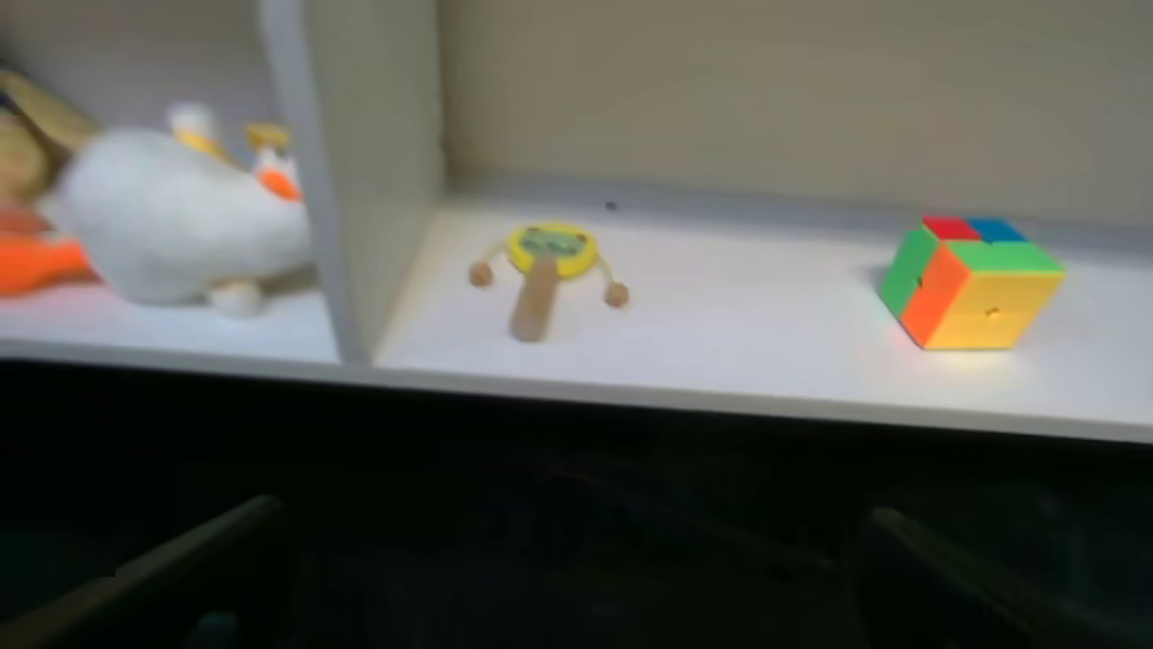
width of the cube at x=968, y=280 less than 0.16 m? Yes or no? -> Yes.
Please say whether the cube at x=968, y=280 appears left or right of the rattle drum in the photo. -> Right.
